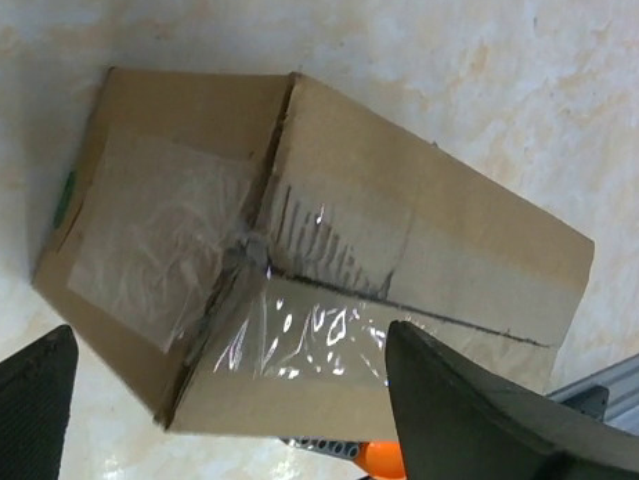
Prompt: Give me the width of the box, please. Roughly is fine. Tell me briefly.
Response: The real-world width of the box is close to 9 centimeters.

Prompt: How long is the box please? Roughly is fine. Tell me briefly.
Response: Measured along its longest side, the box is about 20 centimeters.

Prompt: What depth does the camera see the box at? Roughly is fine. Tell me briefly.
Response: In this image, the depth of the box is roughly 14 centimeters.

